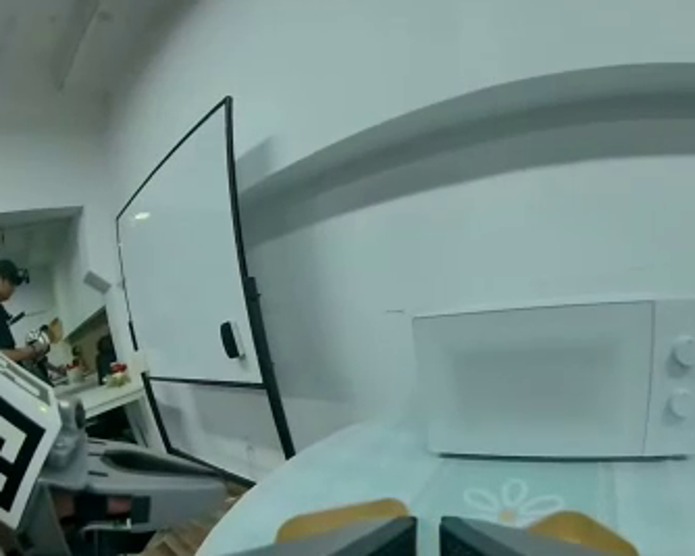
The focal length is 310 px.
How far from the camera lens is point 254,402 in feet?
4.859

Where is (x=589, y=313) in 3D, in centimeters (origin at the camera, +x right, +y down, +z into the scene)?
(31.6, 3.0, 33.7)

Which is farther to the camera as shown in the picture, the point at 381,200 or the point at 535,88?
the point at 381,200

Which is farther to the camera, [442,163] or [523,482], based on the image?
[442,163]

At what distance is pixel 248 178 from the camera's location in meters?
1.158

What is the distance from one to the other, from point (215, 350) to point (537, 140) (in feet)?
3.804

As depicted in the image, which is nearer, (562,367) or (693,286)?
(562,367)

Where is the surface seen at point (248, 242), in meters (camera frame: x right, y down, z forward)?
(-0.417, -0.156, 1.396)

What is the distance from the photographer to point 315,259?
1.165 metres

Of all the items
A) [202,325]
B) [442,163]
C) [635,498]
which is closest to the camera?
[635,498]

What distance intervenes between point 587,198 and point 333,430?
1157 millimetres

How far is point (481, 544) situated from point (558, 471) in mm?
438

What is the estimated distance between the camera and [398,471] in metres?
0.456

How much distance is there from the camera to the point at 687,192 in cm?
47.7

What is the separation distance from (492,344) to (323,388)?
893mm

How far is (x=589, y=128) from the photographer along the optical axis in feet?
2.042

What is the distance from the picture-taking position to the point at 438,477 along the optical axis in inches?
16.10

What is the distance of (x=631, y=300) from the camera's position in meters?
0.308

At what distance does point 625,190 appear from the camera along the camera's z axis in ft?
1.879

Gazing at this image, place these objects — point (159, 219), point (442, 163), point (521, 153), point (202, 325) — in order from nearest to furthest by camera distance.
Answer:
point (521, 153) < point (442, 163) < point (202, 325) < point (159, 219)

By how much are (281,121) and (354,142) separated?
11.69 inches

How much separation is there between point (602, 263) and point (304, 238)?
3.119 ft

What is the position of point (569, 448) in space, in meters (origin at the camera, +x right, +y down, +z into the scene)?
(0.327, 0.244, 0.341)
